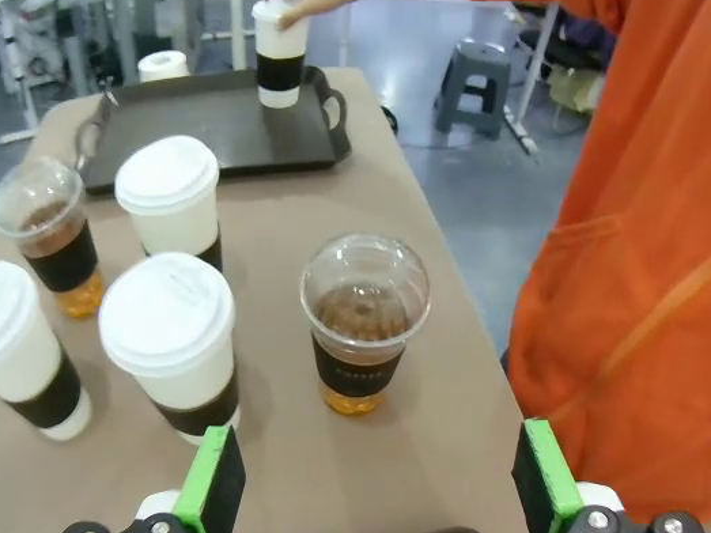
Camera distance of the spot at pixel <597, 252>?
approximately 436mm
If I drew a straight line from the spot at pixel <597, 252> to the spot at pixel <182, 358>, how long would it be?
approximately 378mm
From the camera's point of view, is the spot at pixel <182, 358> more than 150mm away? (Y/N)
Y
